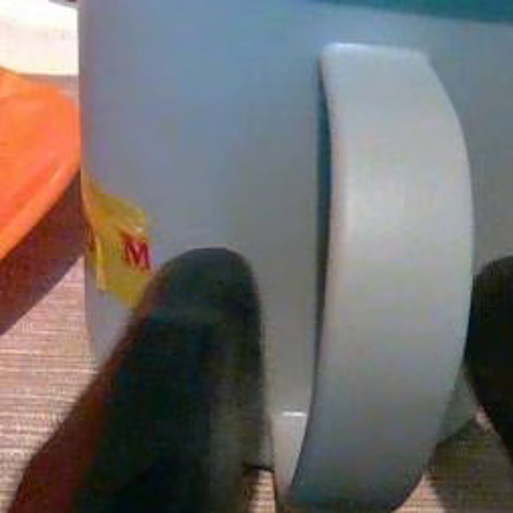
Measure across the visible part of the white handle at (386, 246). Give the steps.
Actual size ≈ 5.5 cm
Edges: (354, 506), (411, 52)
Size in the image = √((411 − 354)² + (506 − 52)²) = 458 px
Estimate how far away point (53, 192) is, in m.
0.15
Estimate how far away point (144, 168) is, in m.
0.12
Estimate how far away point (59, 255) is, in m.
0.16
